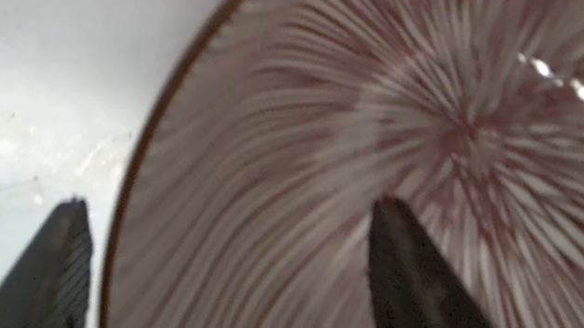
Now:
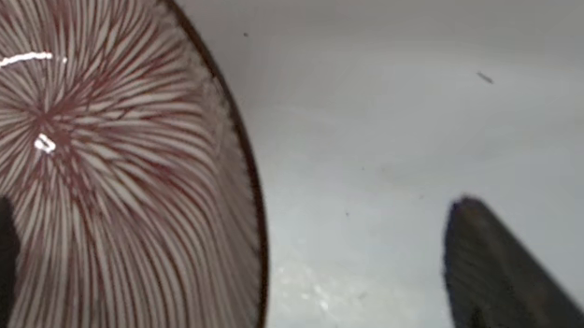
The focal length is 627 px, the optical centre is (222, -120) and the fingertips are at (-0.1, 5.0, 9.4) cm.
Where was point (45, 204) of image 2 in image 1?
[442, 232]
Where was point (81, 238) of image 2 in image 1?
[491, 282]
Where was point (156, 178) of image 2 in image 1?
out of view
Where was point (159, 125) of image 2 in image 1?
out of view
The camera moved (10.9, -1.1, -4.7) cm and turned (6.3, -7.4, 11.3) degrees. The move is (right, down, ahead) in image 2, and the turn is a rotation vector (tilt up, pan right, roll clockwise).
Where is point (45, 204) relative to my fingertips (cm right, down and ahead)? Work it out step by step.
In image 1: (442, 232)
Lens distortion: small
With the camera's turn undone = (442, 232) rotated by (-6.3, 7.4, -11.3) degrees = (641, 289)
Shift in x = 641 - 45 = 596 px
Pixels from centre = 641 - 222 = 419 px
Depth = (focal length * move right - pixels from centre * move ahead) / shift = (627 * 10.9 - 419 * (-4.7)) / 596 = (6834.3 - (-1969.3)) / 596 = 8803.6 / 596 = 14.8 cm
Right of the camera: about -4.2 cm
Down from the camera: about 7.2 cm
Offset = (right, down, depth) - fingertips = (-4.2, 7.2, 14.8) - (-0.1, 5.0, 9.4) = (-4.1, 2.2, 5.4) cm
Between the fingers? no
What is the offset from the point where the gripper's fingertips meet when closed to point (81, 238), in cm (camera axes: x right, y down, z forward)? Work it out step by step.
In image 1: (491, 282)
Lens distortion: small
With the camera's turn undone = (491, 282) rotated by (-6.3, 7.4, -11.3) degrees = (716, 344)
Shift in x = 716 - 81 = 635 px
Pixels from centre = 716 - 222 = 494 px
Depth = (focal length * move right - pixels from centre * move ahead) / shift = (627 * 10.9 - 494 * (-4.7)) / 635 = (6834.3 - (-2321.8)) / 635 = 9156.1 / 635 = 14.4 cm
Right of the camera: about -3.2 cm
Down from the camera: about 7.7 cm
Offset = (right, down, depth) - fingertips = (-3.2, 7.7, 14.4) - (-0.1, 5.0, 9.4) = (-3.1, 2.7, 5.0) cm
Between the fingers? no
